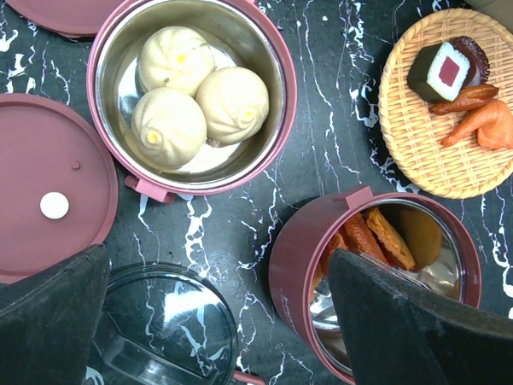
What lateral direction should the gripper take to retreat from the woven plate at <457, 171>? Answer: Left.
After the gripper moves 10cm in its pointing direction, are the fingertips short of the point level with the woven plate at <457, 171>? Yes or no? Answer: Yes.
To withdraw sideways from the maroon lid at <14, 149>, should the gripper move to the left or to the right? Answer: Right.
